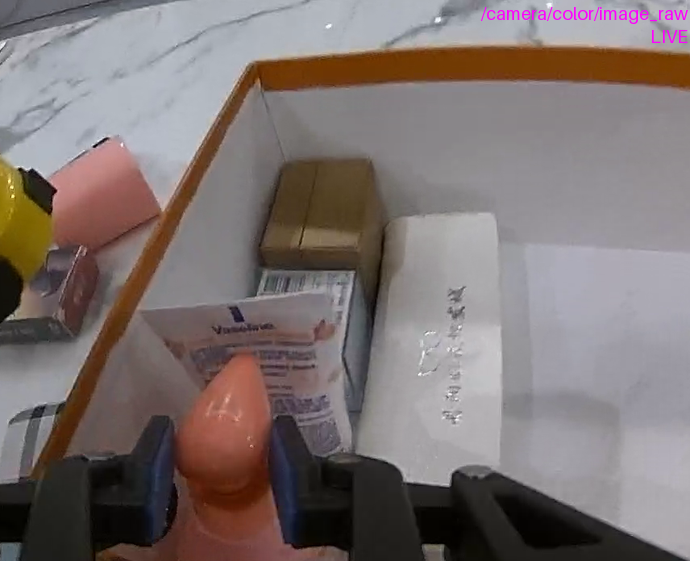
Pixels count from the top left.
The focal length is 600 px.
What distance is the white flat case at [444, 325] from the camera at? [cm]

25

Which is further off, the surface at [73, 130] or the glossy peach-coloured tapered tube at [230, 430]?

surface at [73, 130]

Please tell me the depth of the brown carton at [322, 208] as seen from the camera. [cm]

27

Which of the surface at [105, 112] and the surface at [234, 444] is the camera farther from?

surface at [105, 112]

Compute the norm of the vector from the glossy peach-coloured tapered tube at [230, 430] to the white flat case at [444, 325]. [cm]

14

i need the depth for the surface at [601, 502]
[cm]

22

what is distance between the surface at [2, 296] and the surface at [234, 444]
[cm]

7

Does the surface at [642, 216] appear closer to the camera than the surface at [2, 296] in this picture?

No

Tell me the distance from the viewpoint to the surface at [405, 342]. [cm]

25

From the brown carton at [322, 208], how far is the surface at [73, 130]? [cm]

34

